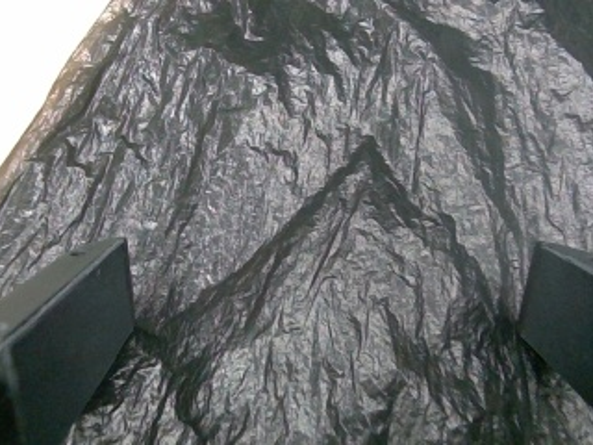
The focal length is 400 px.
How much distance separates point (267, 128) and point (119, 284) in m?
0.065

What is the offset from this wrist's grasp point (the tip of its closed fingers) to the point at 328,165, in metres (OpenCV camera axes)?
(0.004, -0.023, 0.003)

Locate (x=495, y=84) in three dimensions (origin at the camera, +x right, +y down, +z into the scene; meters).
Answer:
(0.064, -0.045, 0.131)

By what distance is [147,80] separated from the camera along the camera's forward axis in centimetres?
12.7

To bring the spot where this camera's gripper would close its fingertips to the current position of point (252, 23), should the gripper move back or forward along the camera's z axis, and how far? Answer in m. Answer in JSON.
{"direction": "forward", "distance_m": 0.031}

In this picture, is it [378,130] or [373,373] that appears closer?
[373,373]

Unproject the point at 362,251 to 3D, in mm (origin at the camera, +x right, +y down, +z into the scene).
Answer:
(17, 8, 107)

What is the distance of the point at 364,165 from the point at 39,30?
12.5cm

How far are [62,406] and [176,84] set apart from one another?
0.099 meters

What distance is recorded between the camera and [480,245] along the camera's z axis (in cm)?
10.8

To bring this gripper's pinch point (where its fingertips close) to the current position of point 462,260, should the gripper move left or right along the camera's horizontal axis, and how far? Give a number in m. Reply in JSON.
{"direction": "right", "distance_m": 0.038}

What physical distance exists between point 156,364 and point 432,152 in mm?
92

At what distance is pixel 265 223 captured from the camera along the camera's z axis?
10.8 centimetres

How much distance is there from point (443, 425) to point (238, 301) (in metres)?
0.054

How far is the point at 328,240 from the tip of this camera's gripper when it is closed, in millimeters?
6

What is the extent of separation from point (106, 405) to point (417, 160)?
0.323ft

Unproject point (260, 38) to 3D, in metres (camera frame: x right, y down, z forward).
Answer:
(-0.013, -0.064, 0.140)

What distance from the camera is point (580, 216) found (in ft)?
0.366

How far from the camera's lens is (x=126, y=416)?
8.0 cm

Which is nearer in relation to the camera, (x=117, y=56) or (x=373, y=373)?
(x=373, y=373)

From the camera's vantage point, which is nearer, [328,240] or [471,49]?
[328,240]

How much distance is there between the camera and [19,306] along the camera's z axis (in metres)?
0.058

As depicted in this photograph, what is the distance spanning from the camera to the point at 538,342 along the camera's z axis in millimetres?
81

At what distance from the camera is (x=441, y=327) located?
9.9cm

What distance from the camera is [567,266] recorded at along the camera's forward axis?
0.074m
